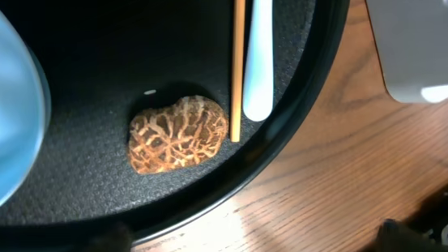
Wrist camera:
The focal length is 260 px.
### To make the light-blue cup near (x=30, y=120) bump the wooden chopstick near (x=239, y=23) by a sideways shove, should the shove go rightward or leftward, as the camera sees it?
rightward

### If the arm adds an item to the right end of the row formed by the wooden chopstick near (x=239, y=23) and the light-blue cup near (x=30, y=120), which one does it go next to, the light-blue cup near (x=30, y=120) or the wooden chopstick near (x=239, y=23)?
the wooden chopstick

